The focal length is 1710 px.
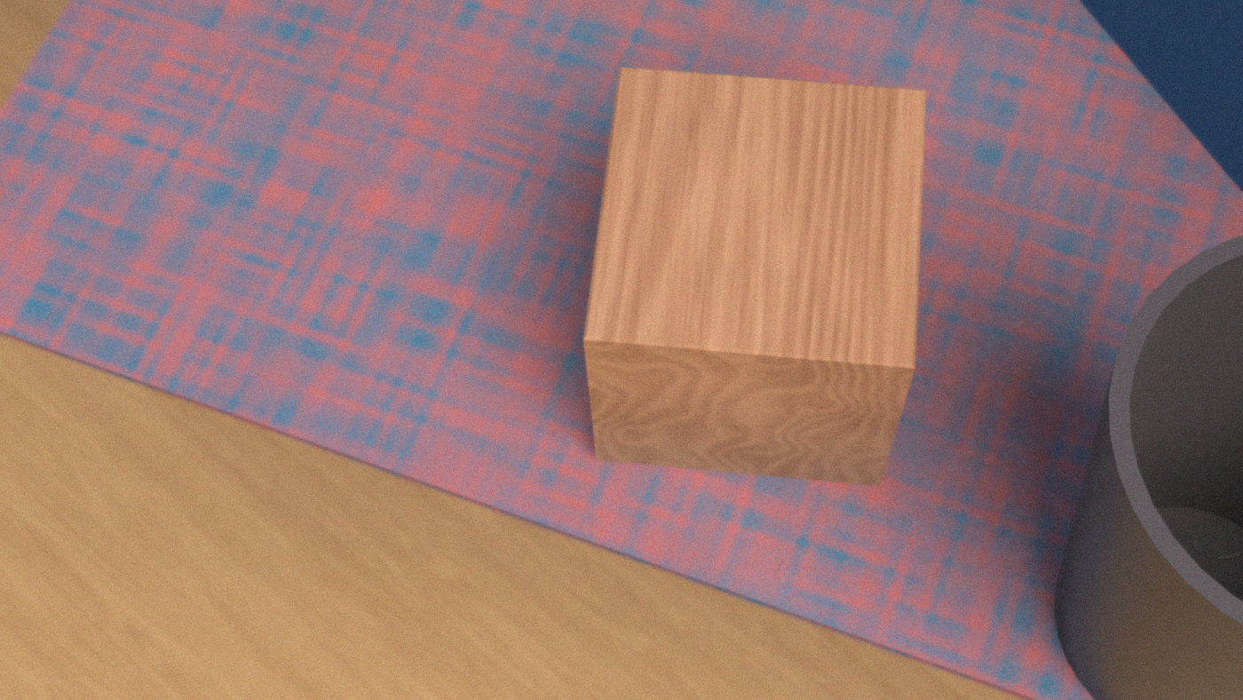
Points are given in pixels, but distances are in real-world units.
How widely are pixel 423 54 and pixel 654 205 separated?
0.352 feet

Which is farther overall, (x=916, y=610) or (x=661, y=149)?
(x=916, y=610)

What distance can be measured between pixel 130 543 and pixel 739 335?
893 mm

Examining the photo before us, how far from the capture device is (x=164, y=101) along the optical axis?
38.8 cm

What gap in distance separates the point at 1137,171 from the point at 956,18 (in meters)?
0.055

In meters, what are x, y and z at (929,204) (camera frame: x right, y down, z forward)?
(0.067, -0.031, 0.371)

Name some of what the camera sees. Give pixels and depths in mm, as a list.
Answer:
- cube (756, 274): 301 mm

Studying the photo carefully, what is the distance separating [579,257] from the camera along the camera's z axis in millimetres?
368

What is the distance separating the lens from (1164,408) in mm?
298

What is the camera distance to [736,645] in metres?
1.072

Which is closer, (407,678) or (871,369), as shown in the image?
(871,369)

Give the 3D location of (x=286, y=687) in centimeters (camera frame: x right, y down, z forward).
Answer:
(-20.9, 21.0, 106.8)

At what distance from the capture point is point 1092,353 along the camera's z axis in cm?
35.5

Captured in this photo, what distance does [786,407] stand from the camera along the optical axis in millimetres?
313

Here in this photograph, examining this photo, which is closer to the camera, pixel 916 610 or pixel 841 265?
pixel 841 265

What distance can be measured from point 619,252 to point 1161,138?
14.3cm

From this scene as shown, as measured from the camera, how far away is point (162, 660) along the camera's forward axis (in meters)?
1.078

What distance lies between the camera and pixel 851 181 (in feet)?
1.011
